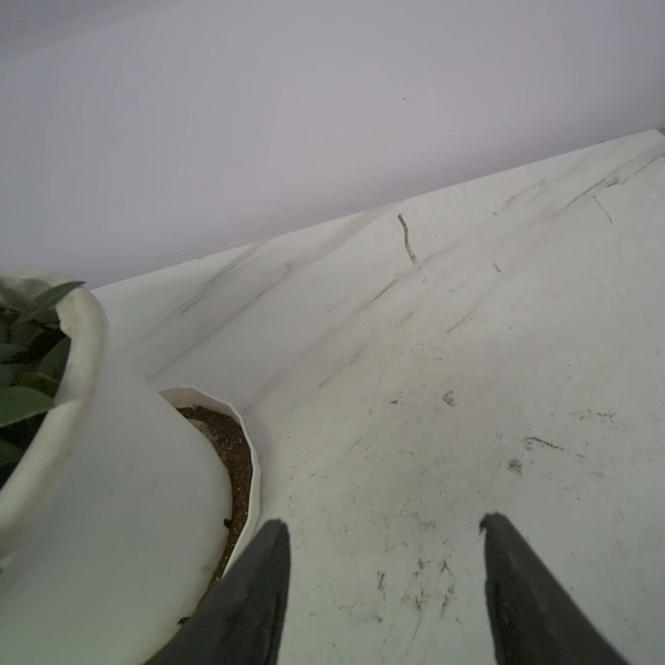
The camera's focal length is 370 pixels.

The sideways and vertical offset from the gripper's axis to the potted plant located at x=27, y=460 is 10 centimetres to the left and 1 centimetre up.
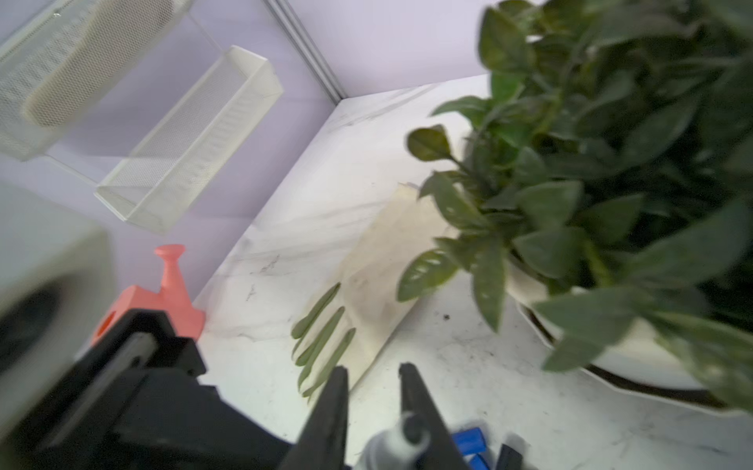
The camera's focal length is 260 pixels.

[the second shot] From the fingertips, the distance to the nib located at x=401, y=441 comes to 3 centimetres.
